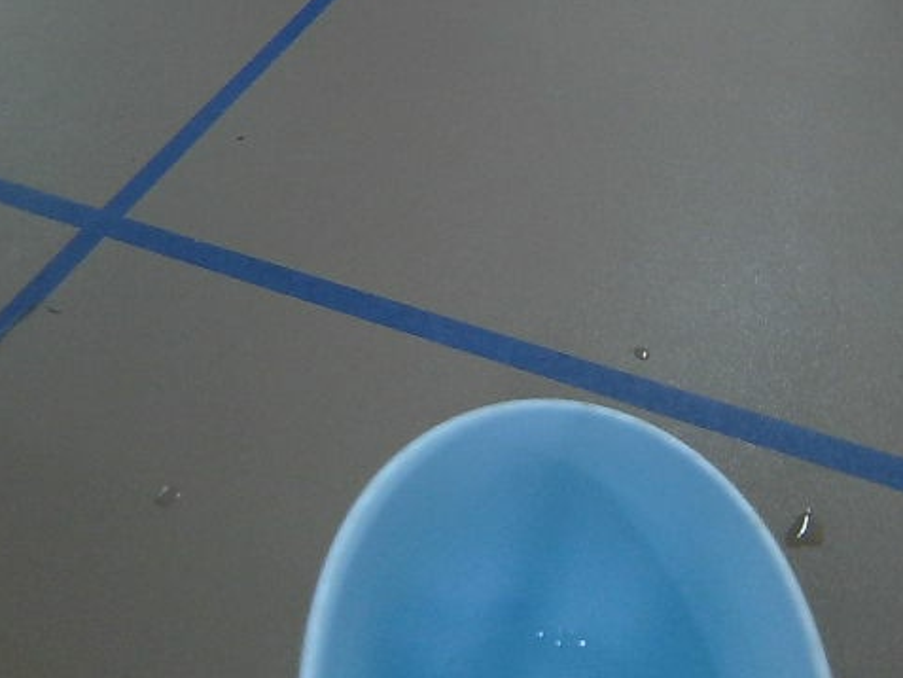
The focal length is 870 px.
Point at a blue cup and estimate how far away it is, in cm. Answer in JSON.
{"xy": [549, 555], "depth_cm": 16.3}
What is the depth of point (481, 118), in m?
0.34
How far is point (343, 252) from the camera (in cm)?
29.3
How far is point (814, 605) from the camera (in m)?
0.21
